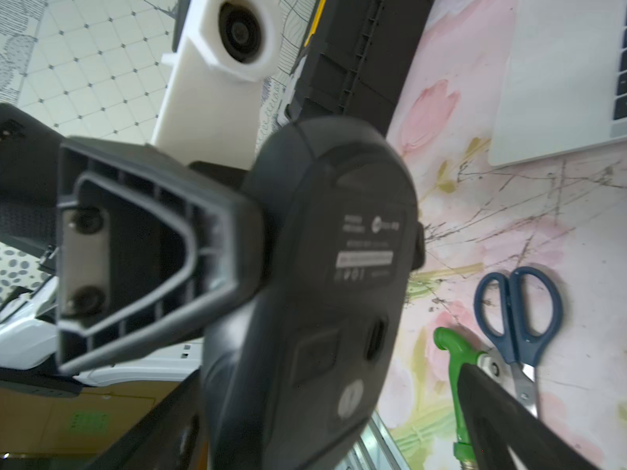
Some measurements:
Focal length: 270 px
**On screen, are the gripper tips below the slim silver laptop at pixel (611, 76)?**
yes

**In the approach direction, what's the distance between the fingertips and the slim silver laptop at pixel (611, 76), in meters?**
0.173 meters

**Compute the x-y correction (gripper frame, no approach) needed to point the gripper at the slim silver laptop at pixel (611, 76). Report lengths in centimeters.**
21.5 centimeters to the right / 9.7 centimeters up

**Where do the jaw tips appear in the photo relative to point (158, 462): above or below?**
above

